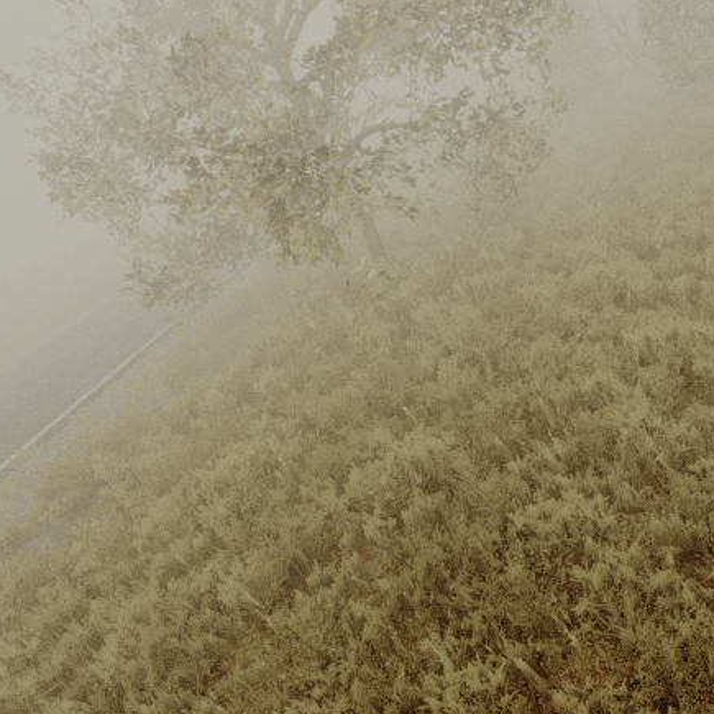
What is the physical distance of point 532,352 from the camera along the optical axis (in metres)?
6.02

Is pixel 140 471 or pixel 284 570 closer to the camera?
pixel 284 570

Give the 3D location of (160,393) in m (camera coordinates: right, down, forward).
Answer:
(-3.69, 0.62, 10.53)

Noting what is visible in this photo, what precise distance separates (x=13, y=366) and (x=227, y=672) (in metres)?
16.3

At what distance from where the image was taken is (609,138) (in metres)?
12.7

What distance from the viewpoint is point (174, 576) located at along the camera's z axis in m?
6.36

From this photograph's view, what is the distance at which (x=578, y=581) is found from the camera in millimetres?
3640

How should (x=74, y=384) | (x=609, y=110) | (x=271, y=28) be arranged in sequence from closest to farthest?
1. (x=271, y=28)
2. (x=74, y=384)
3. (x=609, y=110)

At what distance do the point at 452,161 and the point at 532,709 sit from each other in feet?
26.3

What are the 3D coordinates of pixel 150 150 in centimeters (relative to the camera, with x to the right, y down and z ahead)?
(-432, -442, 1121)

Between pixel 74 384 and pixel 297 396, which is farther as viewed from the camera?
pixel 74 384

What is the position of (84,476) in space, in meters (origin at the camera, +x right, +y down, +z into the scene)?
(-4.04, 1.74, 8.52)

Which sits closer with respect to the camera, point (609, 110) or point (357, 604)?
point (357, 604)

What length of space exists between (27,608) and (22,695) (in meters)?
1.83

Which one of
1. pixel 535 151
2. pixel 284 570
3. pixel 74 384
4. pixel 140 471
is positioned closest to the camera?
pixel 284 570

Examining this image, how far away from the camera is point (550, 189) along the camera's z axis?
11.4 m

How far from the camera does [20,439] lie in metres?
11.5

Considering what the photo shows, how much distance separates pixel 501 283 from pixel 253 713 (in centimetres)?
631

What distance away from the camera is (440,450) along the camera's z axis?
582cm

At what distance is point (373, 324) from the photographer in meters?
8.42

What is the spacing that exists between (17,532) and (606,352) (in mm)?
8472

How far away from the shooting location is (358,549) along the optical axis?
551 cm
